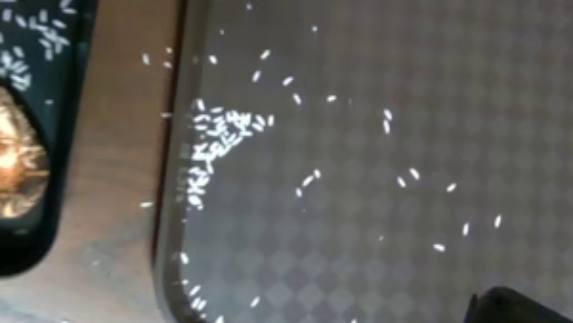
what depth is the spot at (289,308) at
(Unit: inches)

That's 14 inches.

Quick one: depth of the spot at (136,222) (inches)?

Its depth is about 13 inches.

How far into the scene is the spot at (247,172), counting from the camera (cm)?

The spot at (247,172) sits about 34 centimeters away.

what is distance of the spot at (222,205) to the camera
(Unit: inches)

Estimated at 13 inches.

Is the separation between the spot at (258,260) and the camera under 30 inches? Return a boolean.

True

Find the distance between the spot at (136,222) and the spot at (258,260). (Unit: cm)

They're about 7 centimeters apart.

